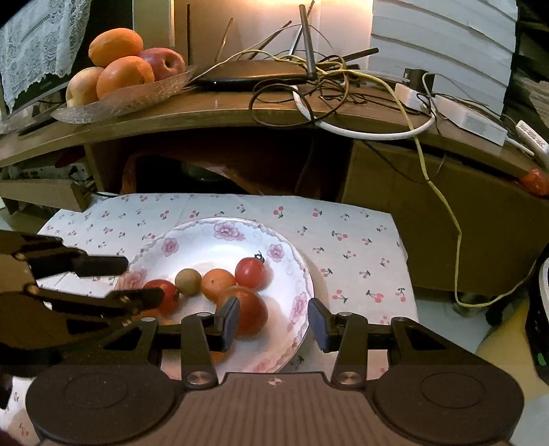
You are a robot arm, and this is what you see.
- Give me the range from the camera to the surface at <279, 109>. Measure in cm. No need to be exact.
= 25
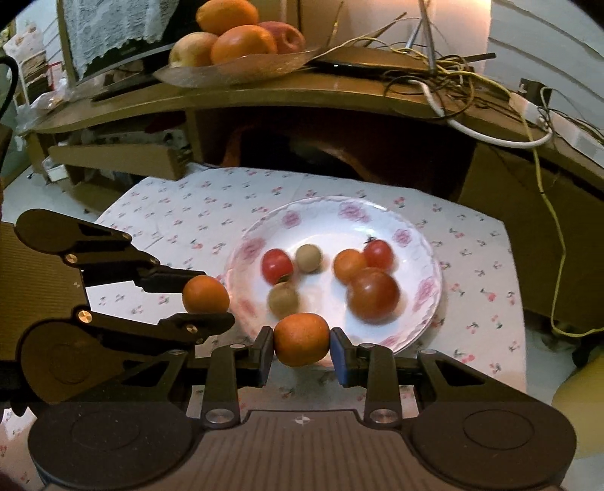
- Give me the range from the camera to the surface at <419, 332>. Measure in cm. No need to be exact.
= 18
